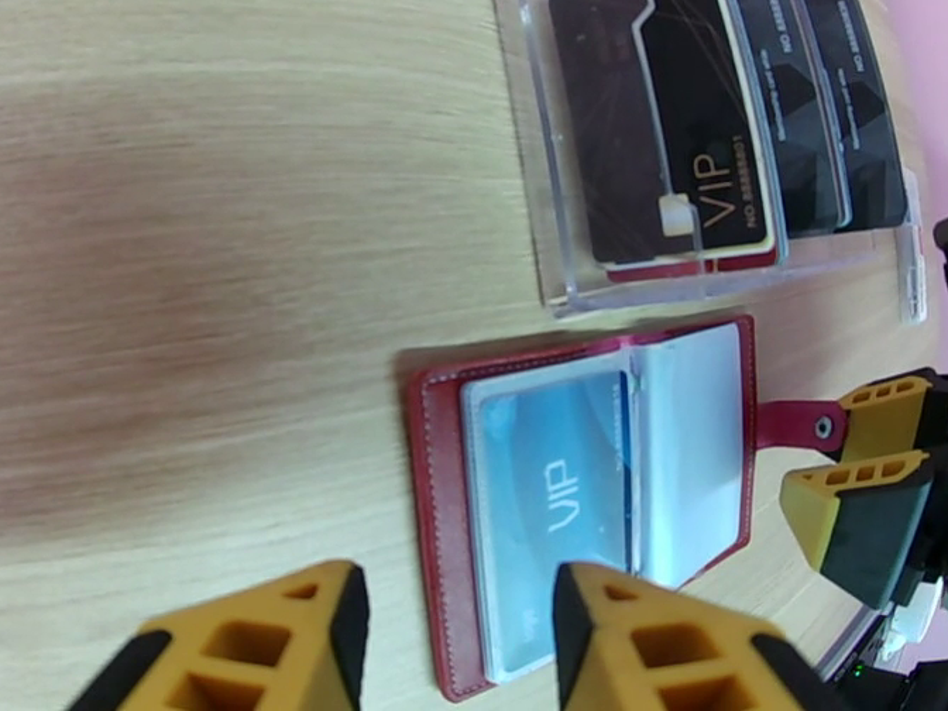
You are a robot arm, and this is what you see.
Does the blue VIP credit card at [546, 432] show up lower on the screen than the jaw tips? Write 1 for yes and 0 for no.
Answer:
0.
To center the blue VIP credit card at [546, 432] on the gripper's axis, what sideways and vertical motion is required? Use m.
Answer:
It's 0.023 m right and 0.022 m down in the gripper's frame.
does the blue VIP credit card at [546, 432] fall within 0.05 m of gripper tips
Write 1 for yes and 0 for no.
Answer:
0
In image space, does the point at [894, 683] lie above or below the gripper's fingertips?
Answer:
The point at [894, 683] appears below the gripper's fingertips in the photo.
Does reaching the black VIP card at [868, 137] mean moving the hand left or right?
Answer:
Right, judging by the image.
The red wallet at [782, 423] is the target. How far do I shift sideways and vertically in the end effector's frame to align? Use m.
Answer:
Aligning the claw with the red wallet at [782, 423] in gripper coordinates takes 0.139 m right and 0.067 m down.
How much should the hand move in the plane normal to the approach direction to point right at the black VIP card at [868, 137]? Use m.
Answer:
The alignment correction needed for the black VIP card at [868, 137] in the end effector's frame is 0.142 m right and 0.058 m up.
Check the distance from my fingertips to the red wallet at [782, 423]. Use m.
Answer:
0.191 m from the fingertips.
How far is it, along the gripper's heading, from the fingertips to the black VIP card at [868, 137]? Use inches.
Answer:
I'd say 4.3 in.
